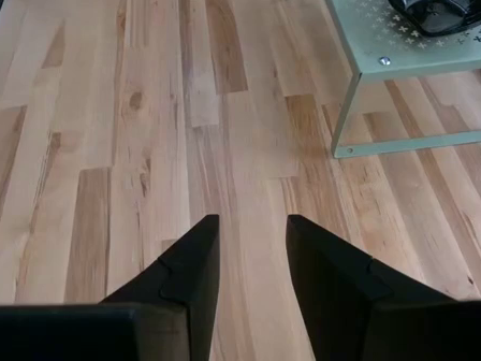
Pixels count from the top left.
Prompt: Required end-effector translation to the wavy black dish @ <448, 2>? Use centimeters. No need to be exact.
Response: right by 17 cm, up by 8 cm and forward by 22 cm

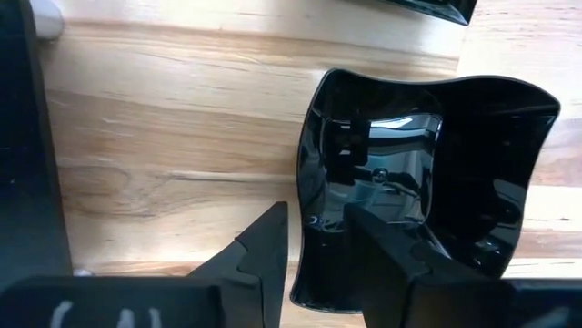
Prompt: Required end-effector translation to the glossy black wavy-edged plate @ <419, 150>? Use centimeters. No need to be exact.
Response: right by 4 cm, up by 2 cm and forward by 1 cm

